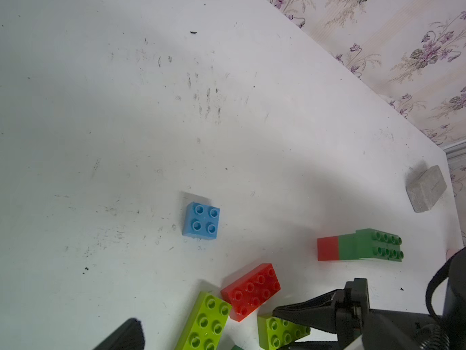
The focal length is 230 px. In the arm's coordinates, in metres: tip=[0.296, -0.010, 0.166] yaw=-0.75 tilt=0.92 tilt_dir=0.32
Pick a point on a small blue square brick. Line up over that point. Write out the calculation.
Small blue square brick: at (200, 226)
Spot straight below the gripper: (171, 299)
Error right in the image ≈ 0.016 m
Error up in the image ≈ 0.065 m
Image right, in the arm's axes = (cos(yaw), sin(yaw)) = (cos(-0.75), sin(-0.75)) = (0.732, -0.682)
Image up, in the arm's axes = (-sin(yaw), cos(yaw)) = (0.682, 0.732)
Move = error right * image right + error up * image up = 0.016 * (0.732, -0.682) + 0.065 * (0.682, 0.732) = (0.056, 0.037) m
New position = tip + move = (0.296, -0.010) + (0.056, 0.037) = (0.352, 0.027) m
Distance to move = sqrt(0.056^2 + 0.037^2) = 0.067 m
Already lined up (within 0.02 m)? 0.067 >= 0.02, so no
